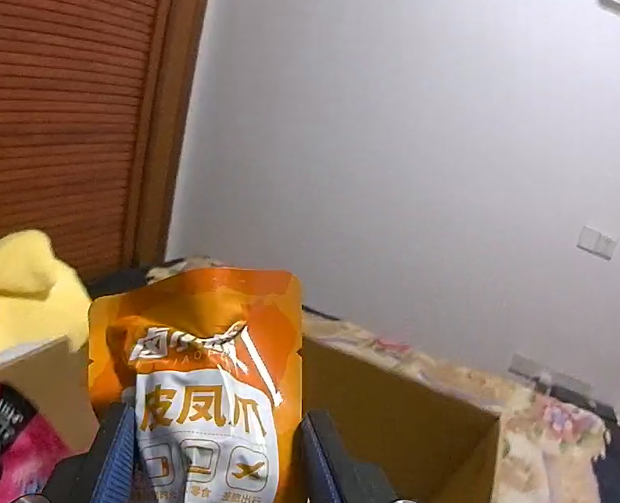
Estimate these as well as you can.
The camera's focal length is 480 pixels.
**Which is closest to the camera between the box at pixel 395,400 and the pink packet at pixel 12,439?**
the pink packet

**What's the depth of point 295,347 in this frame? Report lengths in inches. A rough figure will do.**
5 in

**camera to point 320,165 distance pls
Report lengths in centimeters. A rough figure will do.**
212 cm

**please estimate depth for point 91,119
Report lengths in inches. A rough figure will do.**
41 in

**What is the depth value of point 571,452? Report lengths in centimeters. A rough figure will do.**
104 cm

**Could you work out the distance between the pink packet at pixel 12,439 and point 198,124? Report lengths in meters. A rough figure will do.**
2.31 m

